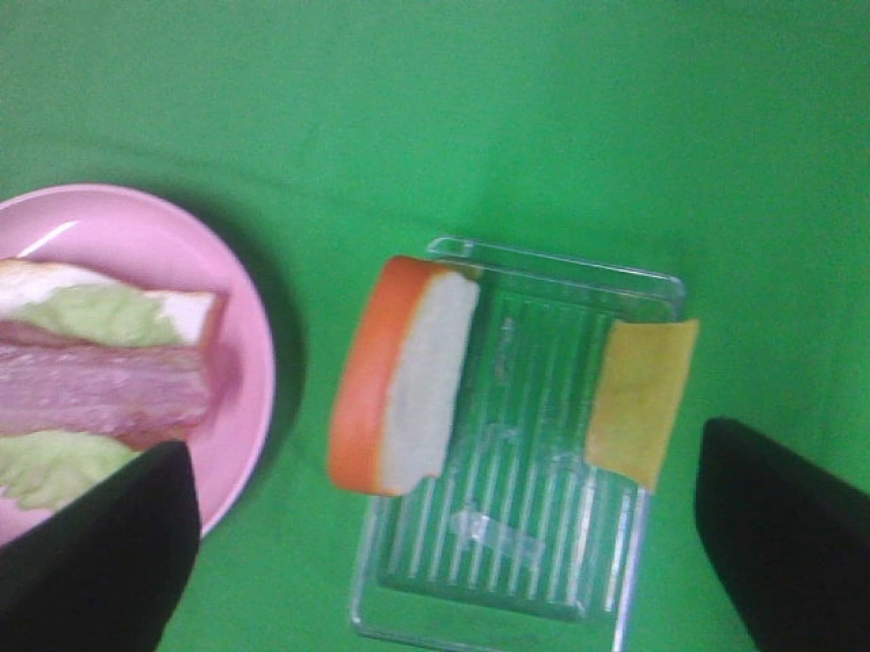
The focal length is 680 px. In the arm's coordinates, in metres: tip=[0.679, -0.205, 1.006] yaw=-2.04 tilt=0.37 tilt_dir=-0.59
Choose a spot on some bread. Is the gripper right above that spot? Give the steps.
Bread: pixel (408, 374)
Spot straight below the gripper: (408, 382)
Error right in the image ≈ 0.001 m
Error up in the image ≈ 0.003 m
Image right, in the arm's axes = (cos(yaw), sin(yaw)) = (cos(-2.04), sin(-2.04)) = (-0.452, -0.892)
Image up, in the arm's axes = (-sin(yaw), cos(yaw)) = (0.892, -0.452)
Move = error right × image right + error up × image up = 0.001 × (-0.452, -0.892) + 0.003 × (0.892, -0.452) = (0.002, -0.002) m
Goal = tip + move = (0.679, -0.205) + (0.002, -0.002) = (0.681, -0.207) m
Distance to move = √(0.002² + (-0.002)²) = 0.003 m
Lined up (within 0.02 m)? 0.003 < 0.02, so yes
